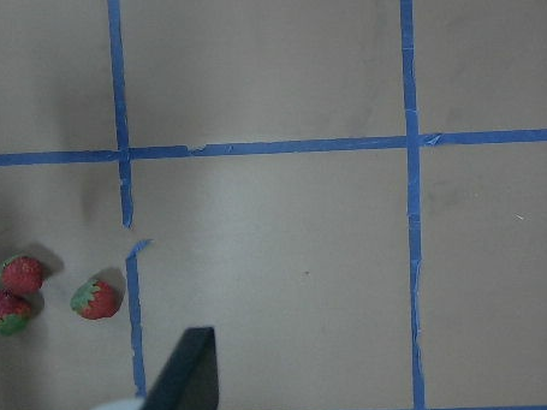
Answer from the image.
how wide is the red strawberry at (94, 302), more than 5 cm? no
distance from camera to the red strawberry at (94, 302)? Roughly 45.6 cm.
